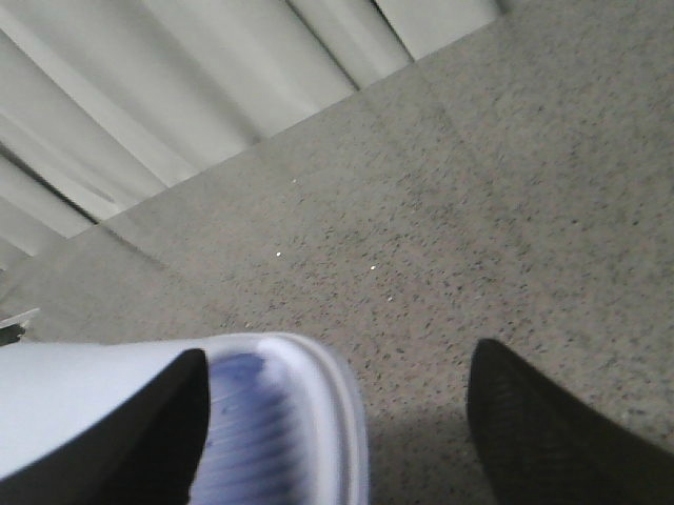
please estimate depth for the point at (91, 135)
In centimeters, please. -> Approximately 75.3 centimeters.
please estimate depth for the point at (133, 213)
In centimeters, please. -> Estimated at 84.8 centimeters.
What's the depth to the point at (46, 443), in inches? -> 6.5 inches.
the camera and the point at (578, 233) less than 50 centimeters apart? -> Yes
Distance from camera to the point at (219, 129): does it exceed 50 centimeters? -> Yes
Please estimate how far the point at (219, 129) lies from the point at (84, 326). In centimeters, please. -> It's about 30.6 centimeters.
